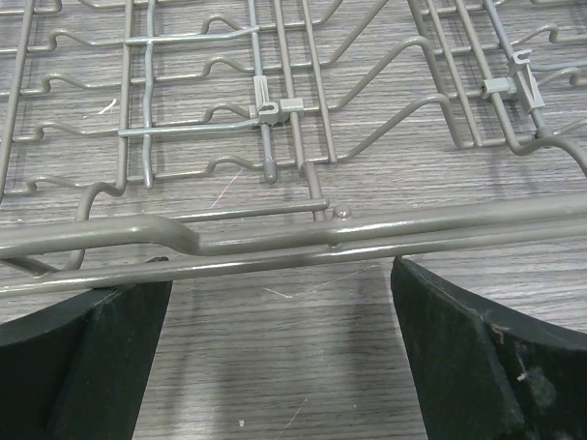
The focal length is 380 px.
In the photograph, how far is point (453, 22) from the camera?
0.220 metres

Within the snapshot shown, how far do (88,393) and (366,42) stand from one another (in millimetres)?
211

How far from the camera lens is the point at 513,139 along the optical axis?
185 millimetres

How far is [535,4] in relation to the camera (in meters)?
0.225

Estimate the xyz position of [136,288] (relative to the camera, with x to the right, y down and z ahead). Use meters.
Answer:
(-0.048, 0.021, 0.116)

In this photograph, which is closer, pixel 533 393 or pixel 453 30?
pixel 533 393

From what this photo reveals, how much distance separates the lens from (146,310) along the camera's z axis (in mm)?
124

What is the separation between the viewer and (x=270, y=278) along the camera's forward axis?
0.170m

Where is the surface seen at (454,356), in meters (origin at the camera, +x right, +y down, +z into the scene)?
(0.041, 0.034, 0.096)

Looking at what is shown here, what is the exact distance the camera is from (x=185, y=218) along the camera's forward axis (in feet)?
0.572

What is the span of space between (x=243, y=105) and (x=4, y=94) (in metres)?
0.133

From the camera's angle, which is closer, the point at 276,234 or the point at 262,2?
the point at 276,234

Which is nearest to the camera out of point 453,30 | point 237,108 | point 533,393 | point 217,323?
point 533,393

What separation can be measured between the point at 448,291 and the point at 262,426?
0.094m

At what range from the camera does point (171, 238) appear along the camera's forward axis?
0.289ft

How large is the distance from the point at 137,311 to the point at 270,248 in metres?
0.051

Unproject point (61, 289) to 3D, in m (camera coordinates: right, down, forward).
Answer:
(-0.066, 0.020, 0.106)

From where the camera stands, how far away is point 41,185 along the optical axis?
0.608 ft

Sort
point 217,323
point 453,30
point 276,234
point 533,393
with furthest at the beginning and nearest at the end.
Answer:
1. point 453,30
2. point 217,323
3. point 276,234
4. point 533,393

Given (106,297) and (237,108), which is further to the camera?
(237,108)

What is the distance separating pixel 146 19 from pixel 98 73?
1.80 inches

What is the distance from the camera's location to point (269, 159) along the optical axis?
0.603 feet

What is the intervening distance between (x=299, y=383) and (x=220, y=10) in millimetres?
209
